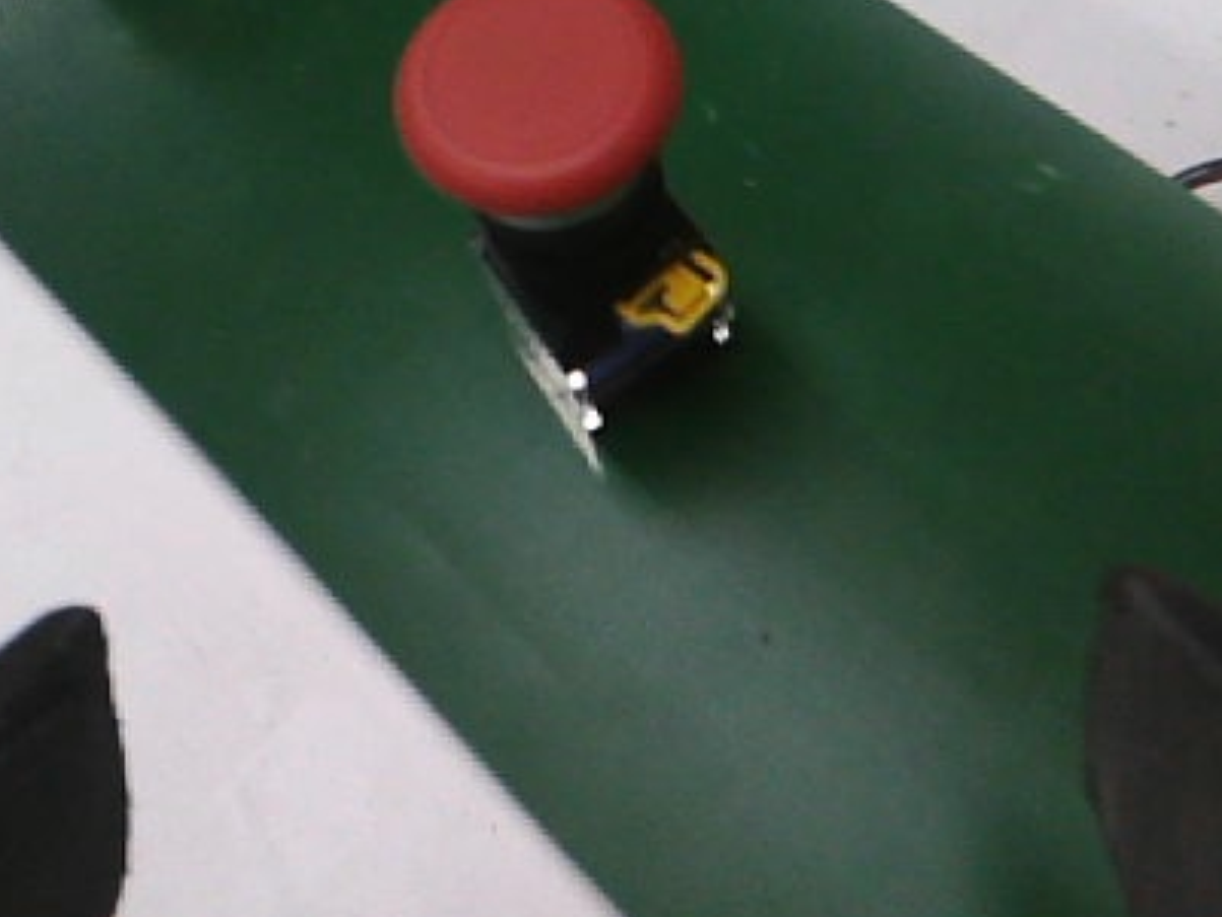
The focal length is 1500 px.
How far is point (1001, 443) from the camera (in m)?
0.236
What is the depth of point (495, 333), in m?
0.257
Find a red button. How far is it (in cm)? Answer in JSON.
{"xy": [540, 86], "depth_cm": 18.8}
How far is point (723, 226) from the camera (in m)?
0.260
